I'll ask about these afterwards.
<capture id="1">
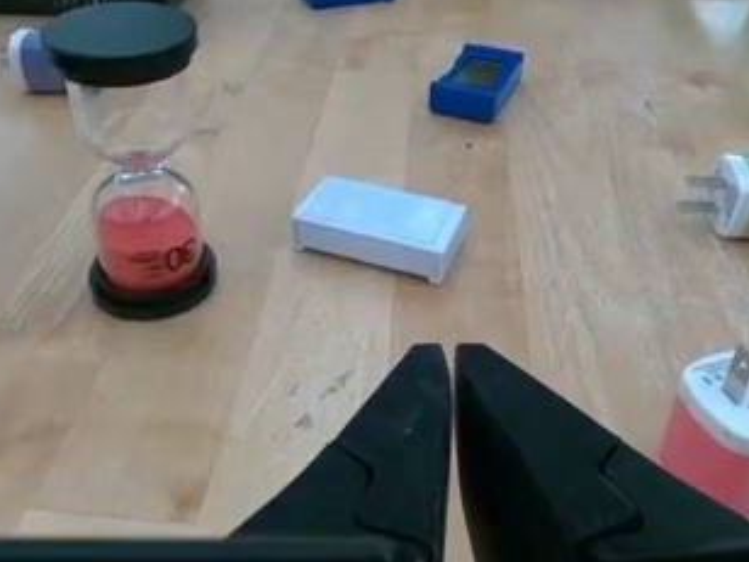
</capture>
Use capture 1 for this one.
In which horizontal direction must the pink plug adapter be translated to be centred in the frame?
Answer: left
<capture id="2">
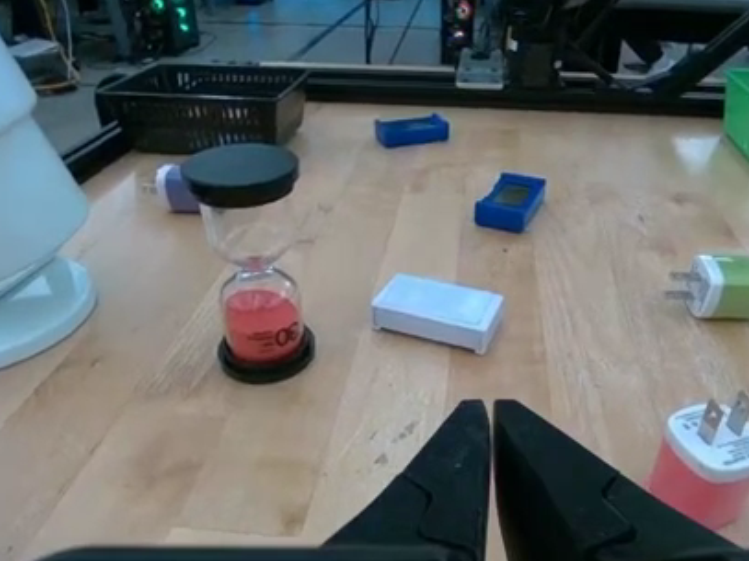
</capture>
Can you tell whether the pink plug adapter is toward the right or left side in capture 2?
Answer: right
